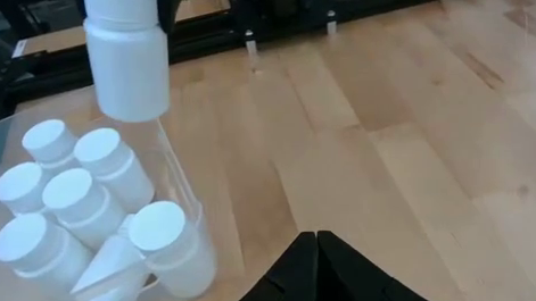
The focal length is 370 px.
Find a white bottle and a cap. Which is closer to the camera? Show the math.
White bottle: pixel (124, 33), depth: about 18.0 cm
Cap: pixel (48, 140), depth: about 29.3 cm
Depths: 18.0 < 29.3
Answer: white bottle
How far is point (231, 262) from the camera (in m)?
0.287
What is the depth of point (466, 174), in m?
0.310
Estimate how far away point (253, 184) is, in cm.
33.3
